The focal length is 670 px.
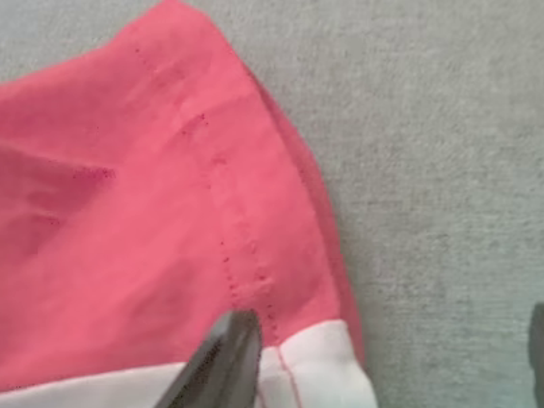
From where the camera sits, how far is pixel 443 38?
192mm

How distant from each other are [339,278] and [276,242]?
0.01 m

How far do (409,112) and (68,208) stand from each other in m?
0.09

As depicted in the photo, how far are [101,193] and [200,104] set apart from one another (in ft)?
0.10

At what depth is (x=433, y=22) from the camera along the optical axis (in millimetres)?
199

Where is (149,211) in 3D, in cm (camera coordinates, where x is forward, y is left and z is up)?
(14.5, 2.5, -0.2)

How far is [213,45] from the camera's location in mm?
168

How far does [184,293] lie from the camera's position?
125 millimetres

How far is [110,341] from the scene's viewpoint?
122mm

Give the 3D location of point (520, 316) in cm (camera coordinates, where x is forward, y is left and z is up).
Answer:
(12.7, -5.0, -2.2)

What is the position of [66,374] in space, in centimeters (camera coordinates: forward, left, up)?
(11.9, 3.5, -3.0)

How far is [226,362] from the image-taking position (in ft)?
0.32

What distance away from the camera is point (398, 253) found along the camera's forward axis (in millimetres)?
145

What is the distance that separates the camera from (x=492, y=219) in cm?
14.4

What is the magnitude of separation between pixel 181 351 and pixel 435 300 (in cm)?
5.3

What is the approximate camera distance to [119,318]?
0.407 ft

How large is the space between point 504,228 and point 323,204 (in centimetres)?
4.0
